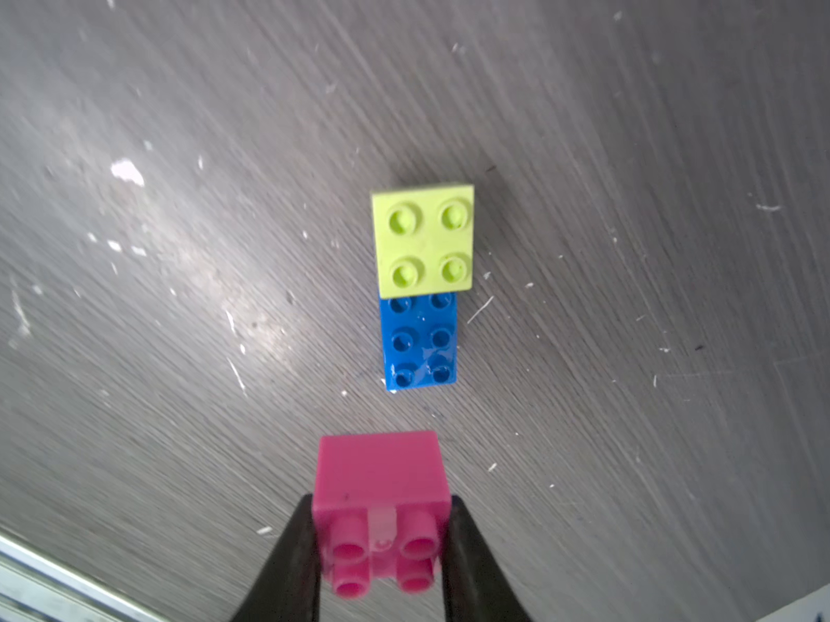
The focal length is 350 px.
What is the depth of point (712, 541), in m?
0.244
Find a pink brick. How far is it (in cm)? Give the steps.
Pixel: (383, 491)
Edges: (314, 518), (449, 511)
Apparent size = sqrt((449 - 314)^2 + (518 - 511)^2) = 135 px
True size: about 3.2 cm
Depth = focal length * true size / apparent size = 350 * 3.2 / 135 = 8.3 cm
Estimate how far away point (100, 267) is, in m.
0.145
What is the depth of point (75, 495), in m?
0.186
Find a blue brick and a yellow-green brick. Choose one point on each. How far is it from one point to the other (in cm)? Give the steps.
Blue brick: pixel (420, 318), depth: about 14.1 cm
Yellow-green brick: pixel (424, 218), depth: about 10.7 cm
Difference in the image plane: about 2.9 cm
Depth difference = 14.1 - 10.7 = 3.4 cm
Straight-line distance = sqrt(difference in the image plane^2 + depth difference^2) = sqrt(2.9^2 + 3.4^2) = 4.5 cm
